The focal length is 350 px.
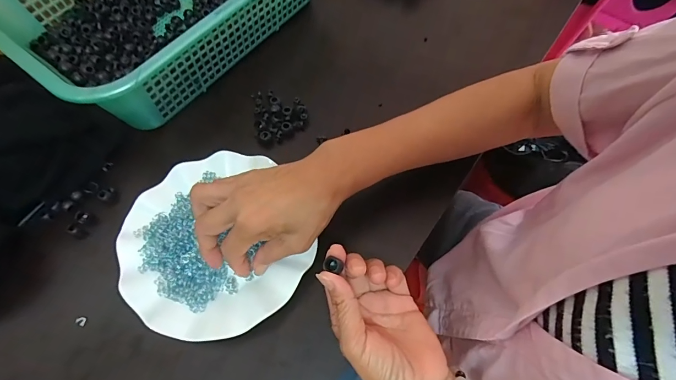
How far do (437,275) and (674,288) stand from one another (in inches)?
10.58

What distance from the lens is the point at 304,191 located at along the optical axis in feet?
0.96

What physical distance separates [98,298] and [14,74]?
236 mm

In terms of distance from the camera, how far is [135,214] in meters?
0.35

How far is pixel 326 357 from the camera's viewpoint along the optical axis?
306 millimetres

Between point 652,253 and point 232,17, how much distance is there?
1.405 ft

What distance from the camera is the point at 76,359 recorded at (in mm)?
312

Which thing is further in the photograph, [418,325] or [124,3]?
[124,3]

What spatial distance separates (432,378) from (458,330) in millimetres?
96

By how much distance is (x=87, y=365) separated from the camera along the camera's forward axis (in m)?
0.31

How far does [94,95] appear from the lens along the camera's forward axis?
32.7 centimetres

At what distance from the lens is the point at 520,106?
1.027ft

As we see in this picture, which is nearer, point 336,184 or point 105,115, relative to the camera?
point 336,184

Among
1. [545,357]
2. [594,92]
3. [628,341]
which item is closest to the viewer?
[628,341]

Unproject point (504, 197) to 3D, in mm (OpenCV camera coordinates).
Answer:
(340, 16, 708)

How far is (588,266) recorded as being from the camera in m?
0.19

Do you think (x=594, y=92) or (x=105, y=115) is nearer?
(x=594, y=92)

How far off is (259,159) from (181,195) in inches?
3.51

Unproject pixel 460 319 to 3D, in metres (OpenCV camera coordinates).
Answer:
(0.120, 0.127, 0.341)

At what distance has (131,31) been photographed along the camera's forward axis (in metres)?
0.47

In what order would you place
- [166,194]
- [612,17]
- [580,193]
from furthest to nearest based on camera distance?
[612,17] → [166,194] → [580,193]

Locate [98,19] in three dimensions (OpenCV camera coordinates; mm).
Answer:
(-322, -229, 466)

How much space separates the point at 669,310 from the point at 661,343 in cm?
1.6
